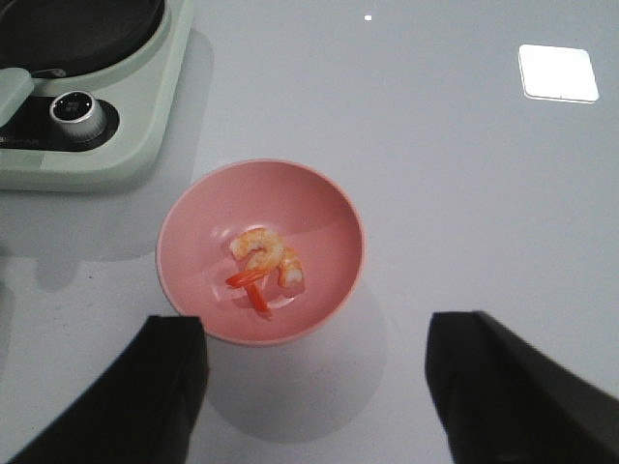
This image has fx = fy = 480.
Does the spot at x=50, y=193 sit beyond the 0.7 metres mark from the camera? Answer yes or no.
No
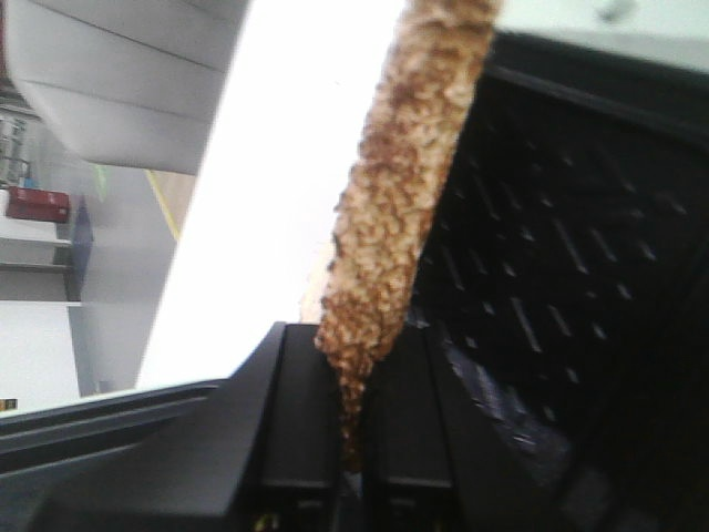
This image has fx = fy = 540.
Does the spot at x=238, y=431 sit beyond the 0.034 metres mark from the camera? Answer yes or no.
Yes
